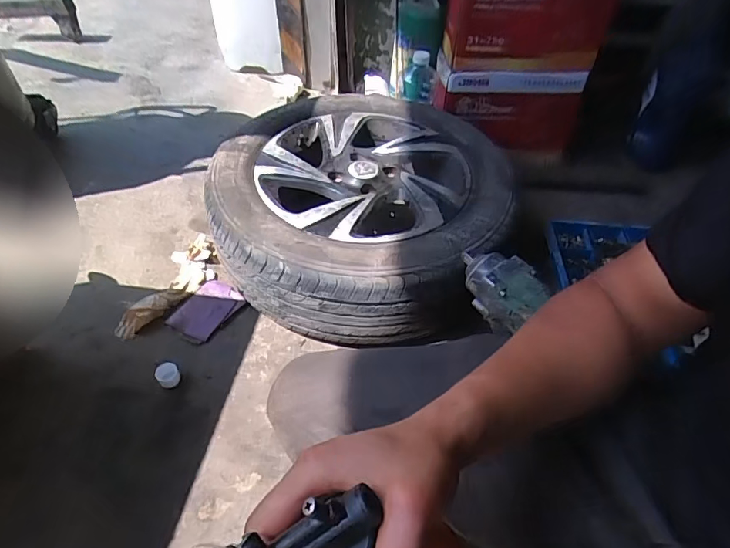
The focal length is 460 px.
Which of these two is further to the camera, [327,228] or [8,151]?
[8,151]

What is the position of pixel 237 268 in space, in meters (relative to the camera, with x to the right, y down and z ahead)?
(-0.232, -0.010, 0.830)

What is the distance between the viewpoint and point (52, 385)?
31.89 inches

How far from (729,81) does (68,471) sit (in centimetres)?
178.5

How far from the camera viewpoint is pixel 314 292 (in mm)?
761

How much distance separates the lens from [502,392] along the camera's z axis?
31.7 centimetres

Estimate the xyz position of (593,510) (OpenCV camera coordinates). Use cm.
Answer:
(18.1, 18.7, 36.2)

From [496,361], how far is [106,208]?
1119 mm

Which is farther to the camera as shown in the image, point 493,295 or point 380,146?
point 380,146

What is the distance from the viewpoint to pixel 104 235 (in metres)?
1.063

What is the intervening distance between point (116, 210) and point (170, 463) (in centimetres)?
68.8

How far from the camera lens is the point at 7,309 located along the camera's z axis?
85.9cm

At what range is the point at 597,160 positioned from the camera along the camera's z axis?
4.313 feet

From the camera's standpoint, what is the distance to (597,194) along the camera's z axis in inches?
48.29

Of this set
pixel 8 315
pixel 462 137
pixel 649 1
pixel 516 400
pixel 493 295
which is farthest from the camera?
pixel 649 1

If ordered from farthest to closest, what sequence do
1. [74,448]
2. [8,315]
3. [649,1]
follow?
1. [649,1]
2. [8,315]
3. [74,448]

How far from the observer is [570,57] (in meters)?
1.177

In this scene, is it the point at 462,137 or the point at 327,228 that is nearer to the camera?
the point at 327,228

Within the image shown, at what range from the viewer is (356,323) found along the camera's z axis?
0.801m

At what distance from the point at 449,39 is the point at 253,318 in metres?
0.837

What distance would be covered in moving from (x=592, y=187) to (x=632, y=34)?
44.8 cm

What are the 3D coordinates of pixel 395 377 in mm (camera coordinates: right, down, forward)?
(33, 110, 487)

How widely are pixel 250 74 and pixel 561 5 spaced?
101.6cm
